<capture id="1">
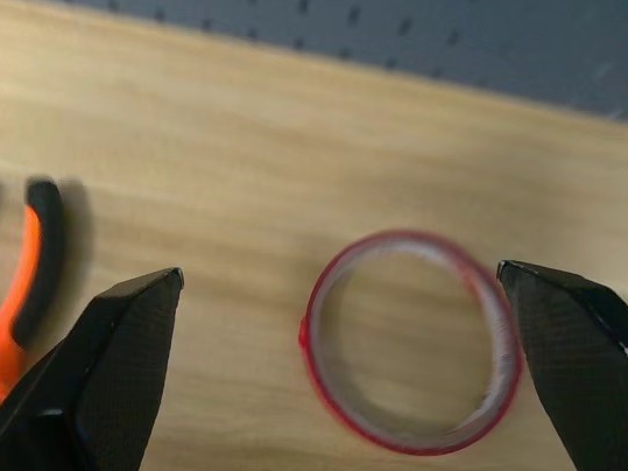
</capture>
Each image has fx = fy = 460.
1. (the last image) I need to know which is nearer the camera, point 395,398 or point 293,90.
Point 395,398, by the look of it.
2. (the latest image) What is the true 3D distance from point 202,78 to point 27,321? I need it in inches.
Around 5.3 inches, point to point.
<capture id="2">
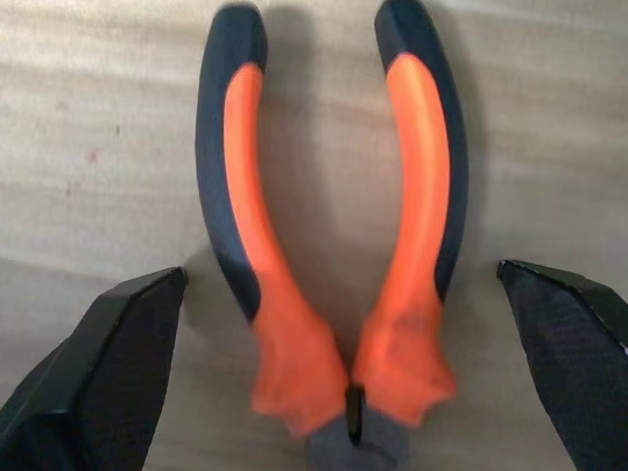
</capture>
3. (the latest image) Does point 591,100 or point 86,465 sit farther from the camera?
Point 591,100 is deeper.
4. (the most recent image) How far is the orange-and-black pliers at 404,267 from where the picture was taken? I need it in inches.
3.6 inches, roughly.
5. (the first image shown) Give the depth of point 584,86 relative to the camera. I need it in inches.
About 9.8 inches.
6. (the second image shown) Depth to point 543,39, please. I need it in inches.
The camera is 4.1 inches from point 543,39.
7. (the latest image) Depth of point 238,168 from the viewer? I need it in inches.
3.5 inches or so.
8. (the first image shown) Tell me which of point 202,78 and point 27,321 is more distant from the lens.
The farther one is point 202,78.
